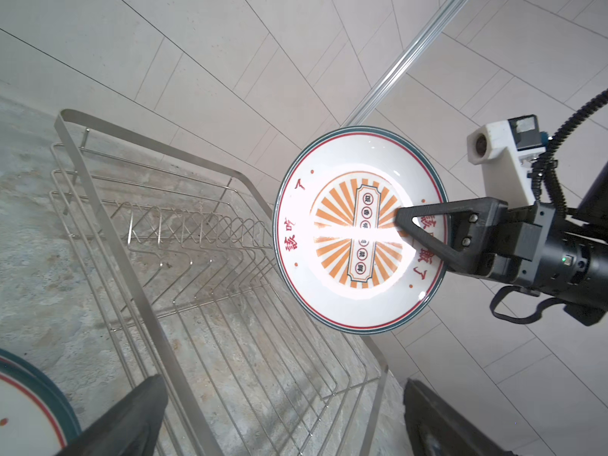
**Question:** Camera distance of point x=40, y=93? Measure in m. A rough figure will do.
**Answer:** 0.38 m, roughly.

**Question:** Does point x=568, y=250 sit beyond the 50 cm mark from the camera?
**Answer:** no

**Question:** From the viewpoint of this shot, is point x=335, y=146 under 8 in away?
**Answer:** no

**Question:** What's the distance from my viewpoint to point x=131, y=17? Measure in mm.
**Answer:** Its depth is about 395 mm.

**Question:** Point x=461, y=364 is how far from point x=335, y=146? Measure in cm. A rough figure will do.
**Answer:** It comes to 68 cm.

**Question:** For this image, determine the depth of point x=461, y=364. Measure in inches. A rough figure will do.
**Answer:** About 26 in from the camera.

